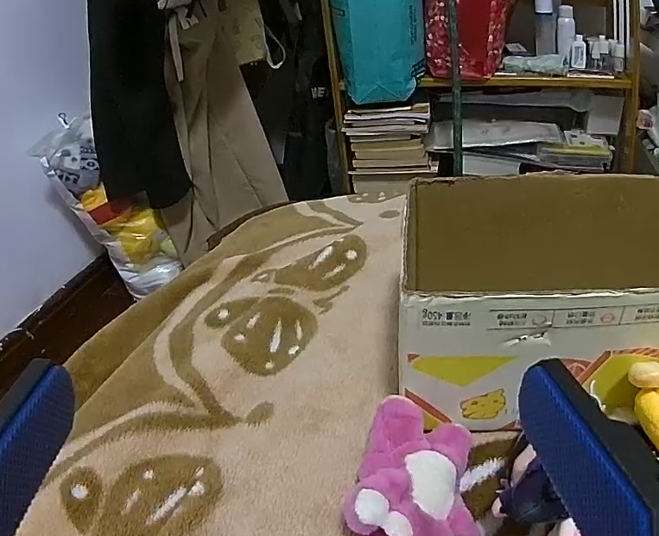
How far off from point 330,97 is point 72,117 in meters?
0.625

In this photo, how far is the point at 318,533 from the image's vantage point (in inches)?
11.12

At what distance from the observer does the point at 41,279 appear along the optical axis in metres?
1.142

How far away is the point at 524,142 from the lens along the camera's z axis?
1131 mm

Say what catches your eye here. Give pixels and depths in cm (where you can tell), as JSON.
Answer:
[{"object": "pink plush", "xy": [413, 502], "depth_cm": 25.1}, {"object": "small dark plush", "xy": [529, 498]}, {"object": "open cardboard box", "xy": [590, 312], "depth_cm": 26.3}]

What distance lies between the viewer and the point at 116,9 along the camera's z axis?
2.973 feet

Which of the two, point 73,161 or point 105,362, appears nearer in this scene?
point 105,362

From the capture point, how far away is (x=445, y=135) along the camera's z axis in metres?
1.159

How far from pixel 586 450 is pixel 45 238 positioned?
127.4 cm

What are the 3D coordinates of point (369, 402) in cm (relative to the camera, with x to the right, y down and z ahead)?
(2.8, 9.4, 36.5)

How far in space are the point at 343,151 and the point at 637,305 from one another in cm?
101.9

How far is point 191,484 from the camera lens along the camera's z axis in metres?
0.322

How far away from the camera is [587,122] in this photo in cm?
112.1

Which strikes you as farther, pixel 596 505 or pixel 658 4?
pixel 658 4

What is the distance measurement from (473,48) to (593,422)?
1.093m

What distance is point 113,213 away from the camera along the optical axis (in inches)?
43.43

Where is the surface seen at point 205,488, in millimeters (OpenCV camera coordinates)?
(-77, 144, 319)

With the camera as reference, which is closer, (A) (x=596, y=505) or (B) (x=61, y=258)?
(A) (x=596, y=505)
